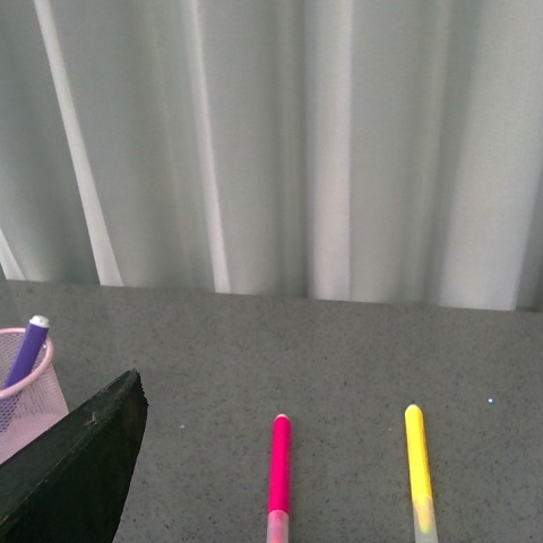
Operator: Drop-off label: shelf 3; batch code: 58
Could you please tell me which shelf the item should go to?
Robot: Shelf 3
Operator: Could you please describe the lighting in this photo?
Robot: Soft and slightly dim
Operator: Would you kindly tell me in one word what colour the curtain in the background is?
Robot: Grey
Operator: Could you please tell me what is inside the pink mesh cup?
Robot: A purple marker is in the pink mesh cup.
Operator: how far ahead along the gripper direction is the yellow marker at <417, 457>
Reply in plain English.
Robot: The along-axis distance from the fingertips to the yellow marker at <417, 457> works out to 19.7 cm.
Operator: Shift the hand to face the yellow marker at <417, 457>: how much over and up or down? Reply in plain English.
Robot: In the wrist camera view, aligning the jaws with the yellow marker at <417, 457> takes a move of 8.4 cm right and 24.9 cm down.
